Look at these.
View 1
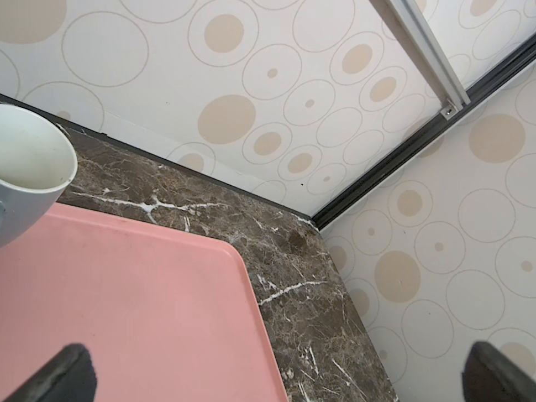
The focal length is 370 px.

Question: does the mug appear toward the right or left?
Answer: left

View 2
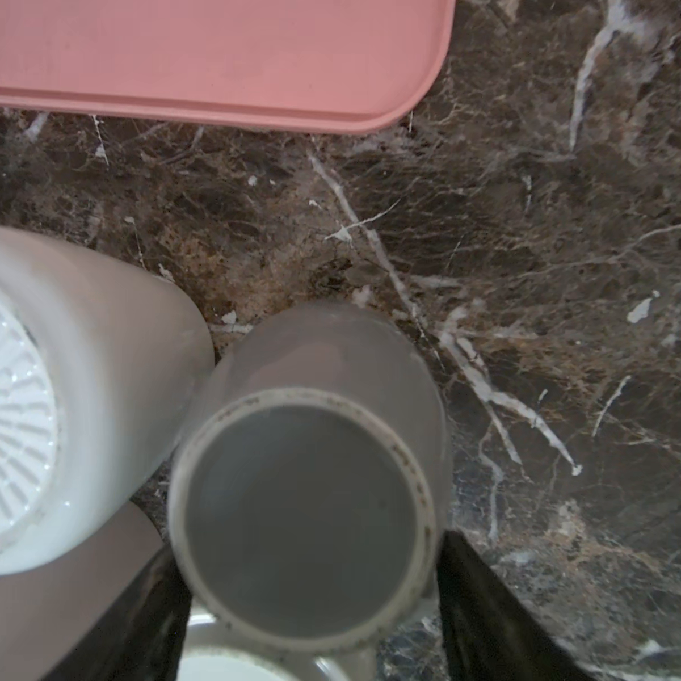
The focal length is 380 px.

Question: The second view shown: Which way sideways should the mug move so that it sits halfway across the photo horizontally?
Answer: right

